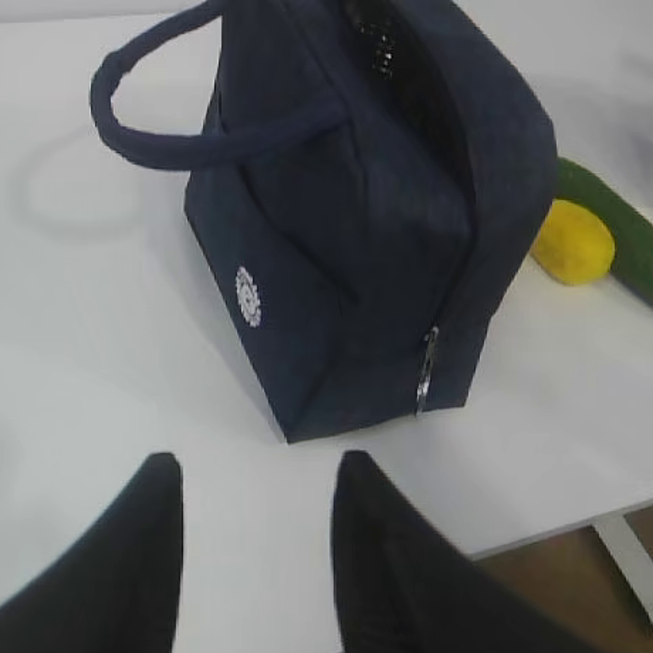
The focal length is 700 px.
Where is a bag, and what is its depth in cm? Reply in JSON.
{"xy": [359, 242], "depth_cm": 29.6}
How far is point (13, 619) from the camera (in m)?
0.07
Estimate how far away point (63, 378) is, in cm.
41.6
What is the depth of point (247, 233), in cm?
37.3
